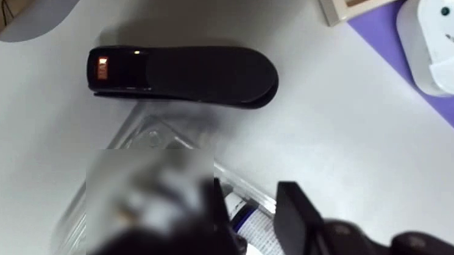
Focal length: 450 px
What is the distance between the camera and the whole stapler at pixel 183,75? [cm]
Roughly 29.5 cm

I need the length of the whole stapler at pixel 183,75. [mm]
Roughly 129 mm

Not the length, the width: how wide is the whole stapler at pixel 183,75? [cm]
Roughly 3.6 cm

